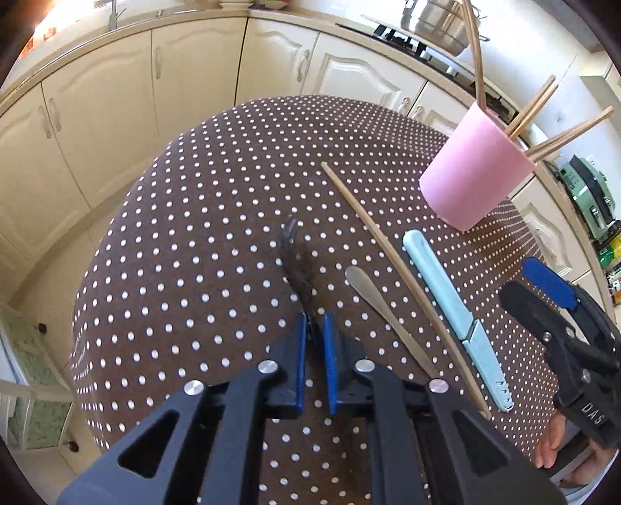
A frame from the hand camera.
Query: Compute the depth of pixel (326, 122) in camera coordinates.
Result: 0.233 m
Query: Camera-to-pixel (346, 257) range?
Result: 0.155 m
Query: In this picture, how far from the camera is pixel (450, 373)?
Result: 0.134 m
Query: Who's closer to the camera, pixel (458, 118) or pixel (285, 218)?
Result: Pixel (285, 218)
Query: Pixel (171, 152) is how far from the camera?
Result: 0.161 m
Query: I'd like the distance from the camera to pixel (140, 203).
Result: 0.132 m
